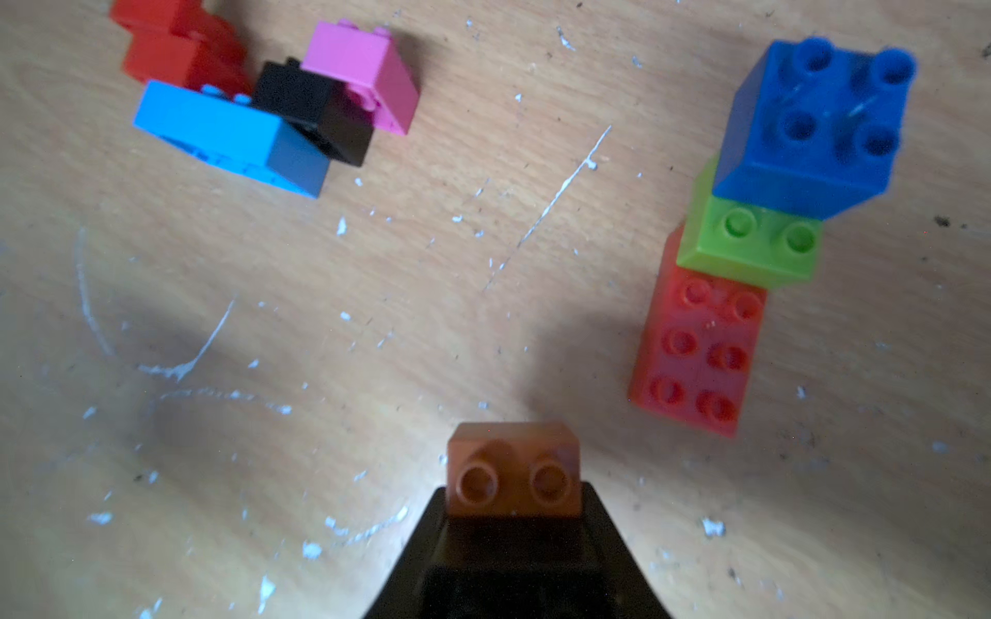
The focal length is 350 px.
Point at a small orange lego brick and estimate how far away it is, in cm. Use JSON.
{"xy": [514, 469], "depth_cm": 7.9}
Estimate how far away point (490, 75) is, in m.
0.158
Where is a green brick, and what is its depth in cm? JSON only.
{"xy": [748, 243], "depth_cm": 9.5}
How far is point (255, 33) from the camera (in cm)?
17.6
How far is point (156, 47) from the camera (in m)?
0.145
